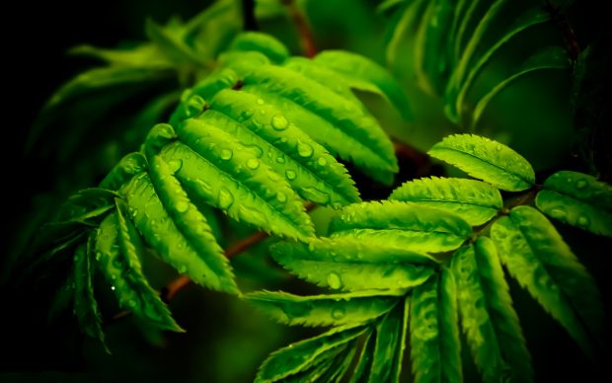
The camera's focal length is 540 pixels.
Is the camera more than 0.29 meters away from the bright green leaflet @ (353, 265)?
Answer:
No
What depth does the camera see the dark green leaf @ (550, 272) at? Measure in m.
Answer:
0.111 meters
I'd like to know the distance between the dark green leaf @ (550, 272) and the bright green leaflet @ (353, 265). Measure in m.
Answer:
0.041 meters
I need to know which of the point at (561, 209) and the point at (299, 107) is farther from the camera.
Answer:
The point at (299, 107)
